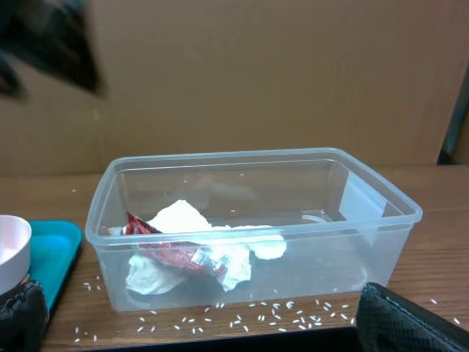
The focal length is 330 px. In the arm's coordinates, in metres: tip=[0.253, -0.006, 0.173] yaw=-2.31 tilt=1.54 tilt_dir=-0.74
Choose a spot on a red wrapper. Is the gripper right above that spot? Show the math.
Red wrapper: pixel (172, 250)
Spot straight below the gripper: below the picture
Error right in the picture ≈ -0.027 m
Error up in the picture ≈ 0.162 m
Picture right, in the arm's axes = (cos(yaw), sin(yaw)) = (cos(-2.31), sin(-2.31)) = (-0.674, -0.739)
Picture up, in the arm's axes = (-sin(yaw), cos(yaw)) = (0.739, -0.674)
Move = error right × picture right + error up × picture up = -0.027 × (-0.674, -0.739) + 0.162 × (0.739, -0.674) = (0.138, -0.089) m
Goal = tip + move = (0.253, -0.006) + (0.138, -0.089) = (0.391, -0.095) m
Distance to move = √(0.138² + (-0.089)²) = 0.164 m
Lined up (within 0.02 m)? 0.164 ≥ 0.02, so no
